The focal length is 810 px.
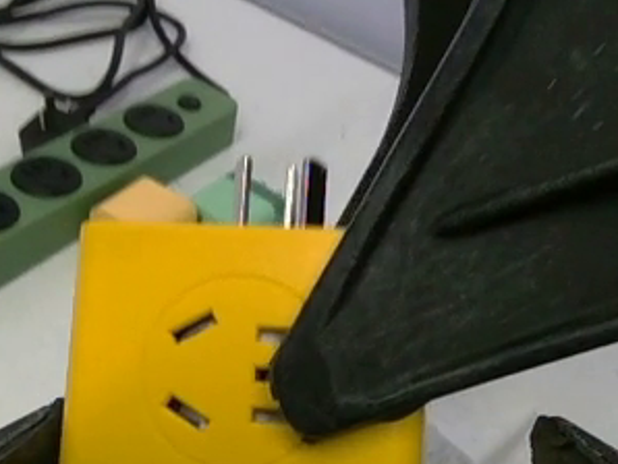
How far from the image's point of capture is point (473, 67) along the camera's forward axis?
0.394 feet

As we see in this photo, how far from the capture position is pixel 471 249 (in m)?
0.120

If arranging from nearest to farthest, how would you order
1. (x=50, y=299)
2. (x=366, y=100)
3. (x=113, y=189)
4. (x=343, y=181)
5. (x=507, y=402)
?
1. (x=507, y=402)
2. (x=50, y=299)
3. (x=113, y=189)
4. (x=343, y=181)
5. (x=366, y=100)

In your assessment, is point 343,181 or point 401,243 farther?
point 343,181

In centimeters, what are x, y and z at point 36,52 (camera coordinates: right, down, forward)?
(-19.3, -12.6, 60.1)

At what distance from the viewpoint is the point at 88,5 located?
0.654 m

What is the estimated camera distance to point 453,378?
117 mm

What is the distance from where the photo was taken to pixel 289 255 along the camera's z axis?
130 mm

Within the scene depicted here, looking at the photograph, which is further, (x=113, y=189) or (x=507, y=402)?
(x=113, y=189)

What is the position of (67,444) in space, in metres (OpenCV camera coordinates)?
(-0.039, 0.034, 0.128)

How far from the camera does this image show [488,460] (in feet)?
1.184

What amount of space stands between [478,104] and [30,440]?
0.281ft

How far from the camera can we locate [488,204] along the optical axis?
0.391 ft

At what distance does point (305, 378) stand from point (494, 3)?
6.0cm

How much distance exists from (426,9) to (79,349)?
0.120 metres

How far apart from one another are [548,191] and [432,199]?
17mm

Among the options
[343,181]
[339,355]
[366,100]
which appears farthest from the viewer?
[366,100]

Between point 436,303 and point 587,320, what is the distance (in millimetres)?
22

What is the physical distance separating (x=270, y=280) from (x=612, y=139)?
56mm

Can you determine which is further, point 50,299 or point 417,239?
point 50,299

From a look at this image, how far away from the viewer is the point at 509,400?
1.269 feet

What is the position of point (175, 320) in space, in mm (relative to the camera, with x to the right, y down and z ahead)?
(-21, 14, 130)

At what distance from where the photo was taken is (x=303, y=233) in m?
0.131
